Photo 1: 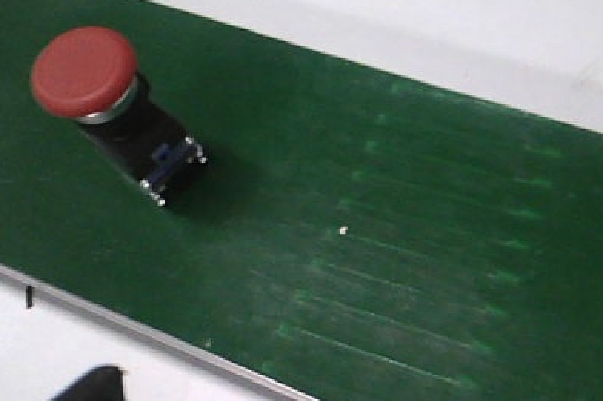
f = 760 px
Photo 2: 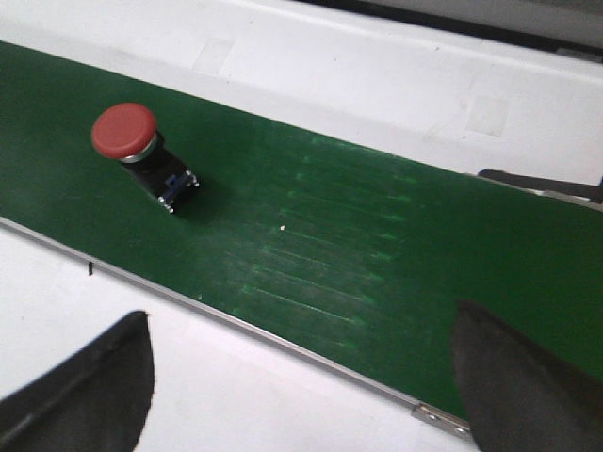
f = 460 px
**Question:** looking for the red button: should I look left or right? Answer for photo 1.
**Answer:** Left

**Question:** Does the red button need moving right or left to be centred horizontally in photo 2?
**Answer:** Right

